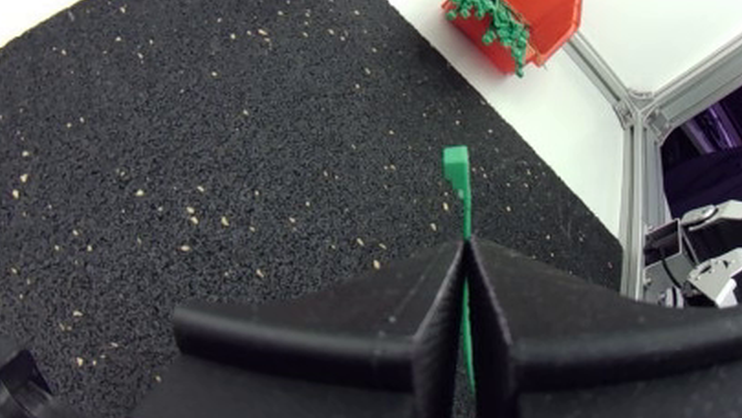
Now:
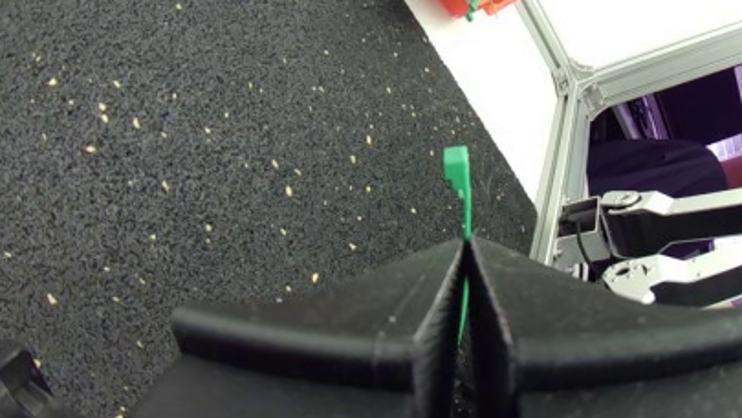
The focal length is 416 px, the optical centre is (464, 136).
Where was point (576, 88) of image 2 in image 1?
[639, 117]
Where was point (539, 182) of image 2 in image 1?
[619, 217]
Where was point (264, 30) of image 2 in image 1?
[329, 121]
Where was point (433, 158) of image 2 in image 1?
[510, 213]
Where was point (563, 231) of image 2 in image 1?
[649, 260]
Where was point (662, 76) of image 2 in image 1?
[721, 83]
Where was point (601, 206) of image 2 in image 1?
[682, 226]
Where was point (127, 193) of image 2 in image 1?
[224, 283]
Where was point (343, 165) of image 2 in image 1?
[425, 234]
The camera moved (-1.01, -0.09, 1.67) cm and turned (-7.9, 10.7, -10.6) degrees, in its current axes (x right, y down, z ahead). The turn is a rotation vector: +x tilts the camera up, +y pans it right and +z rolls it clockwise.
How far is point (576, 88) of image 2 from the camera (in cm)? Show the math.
Match in image 1: (639, 117)
Lens distortion: too large to triangulate
Depth by eye ≈ 80.0 cm
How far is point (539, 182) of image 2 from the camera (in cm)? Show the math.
Match in image 1: (619, 217)
Lens distortion: too large to triangulate
Depth by eye ≈ 60.6 cm
